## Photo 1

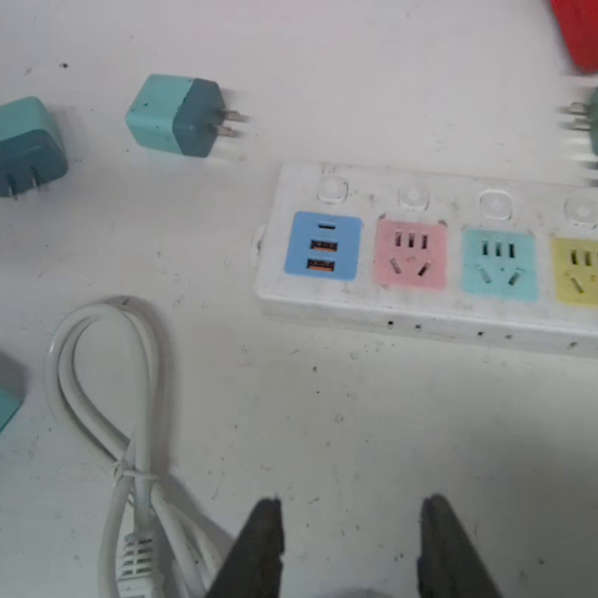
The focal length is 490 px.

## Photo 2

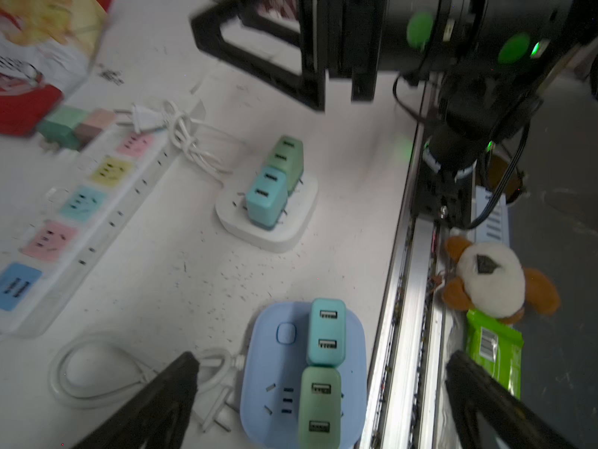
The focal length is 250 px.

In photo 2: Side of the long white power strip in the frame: left.
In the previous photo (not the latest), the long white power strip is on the right.
